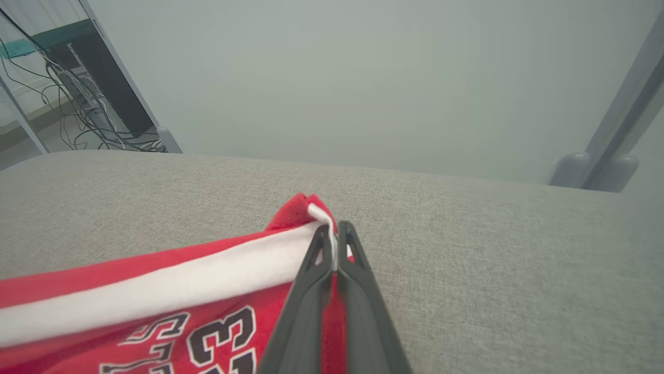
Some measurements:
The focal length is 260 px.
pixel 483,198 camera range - 0.19 metres.
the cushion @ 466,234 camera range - 0.16 metres.
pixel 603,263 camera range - 0.13 metres.
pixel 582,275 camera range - 0.13 metres.
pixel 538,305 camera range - 0.12 metres.
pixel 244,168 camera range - 0.27 metres.
